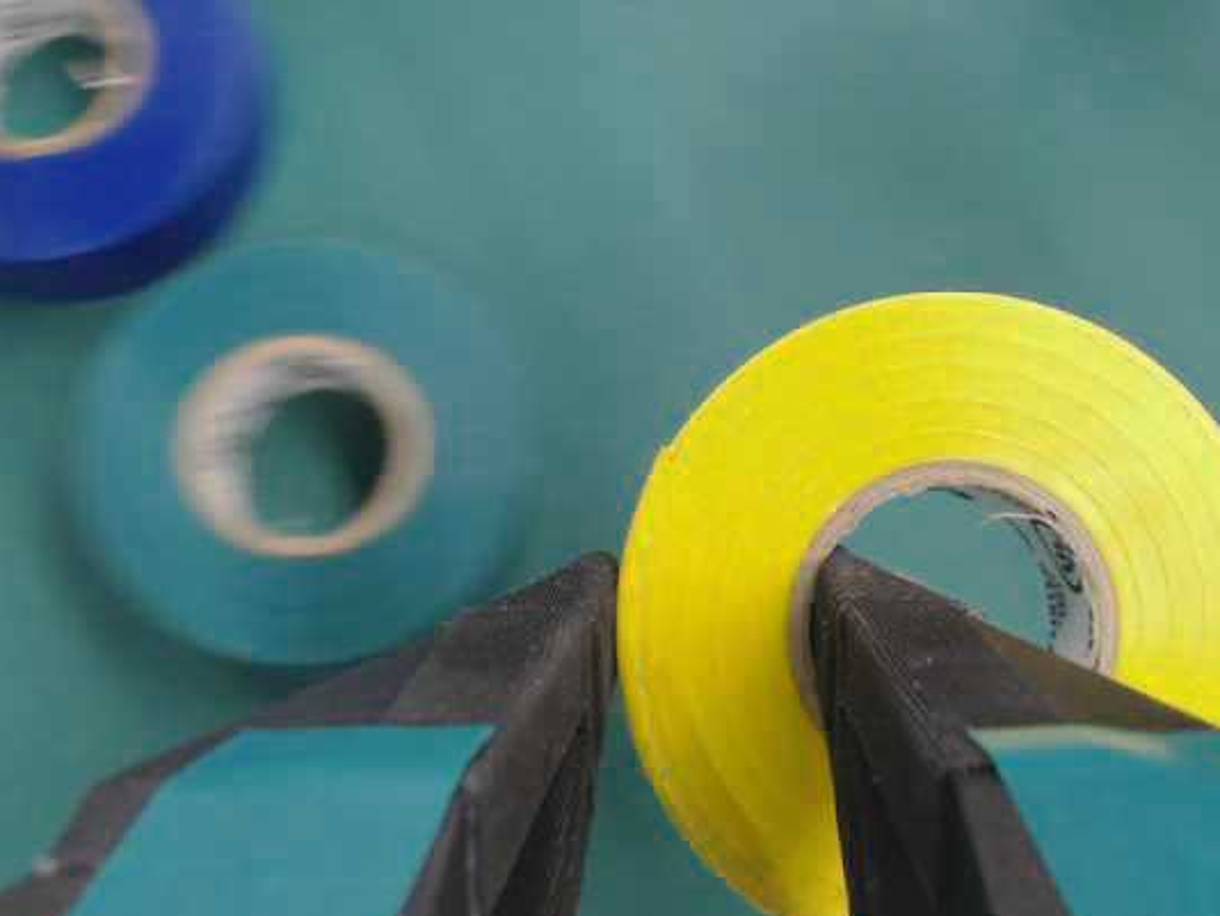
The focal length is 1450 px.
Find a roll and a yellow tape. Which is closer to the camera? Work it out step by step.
Roll: at (257, 330), depth ≈ 23.9 cm
Yellow tape: at (1006, 398), depth ≈ 15.1 cm
Comparison: 15.1 < 23.9
Closer to the camera: yellow tape
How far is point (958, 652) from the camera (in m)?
0.117
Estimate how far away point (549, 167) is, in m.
0.266
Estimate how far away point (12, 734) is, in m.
0.238
